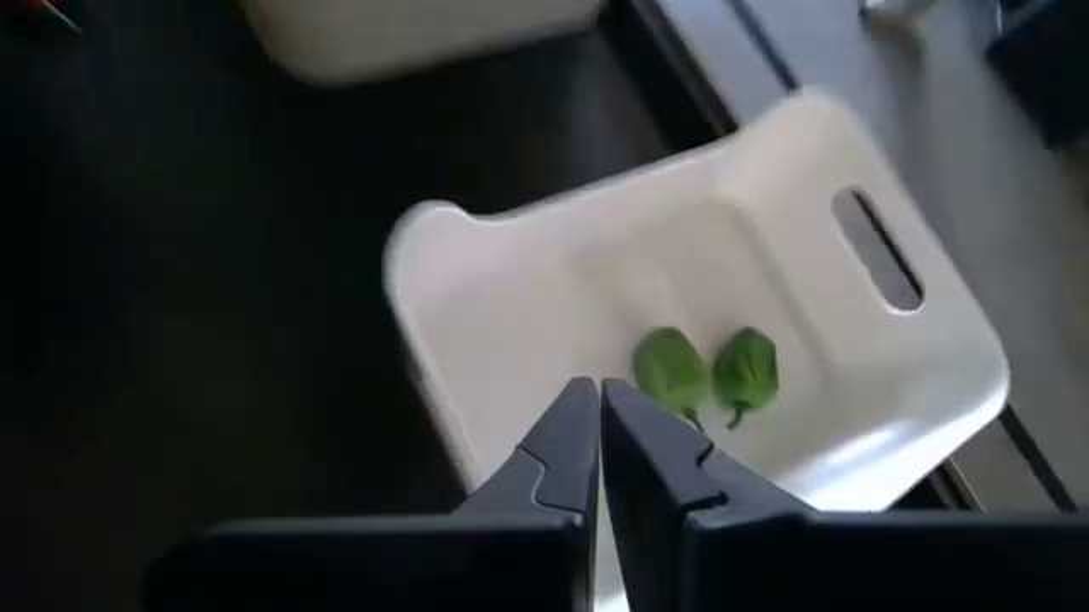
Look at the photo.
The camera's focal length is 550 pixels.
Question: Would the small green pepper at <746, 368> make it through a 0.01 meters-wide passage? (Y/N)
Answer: N

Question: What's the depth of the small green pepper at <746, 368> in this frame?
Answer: 230 millimeters

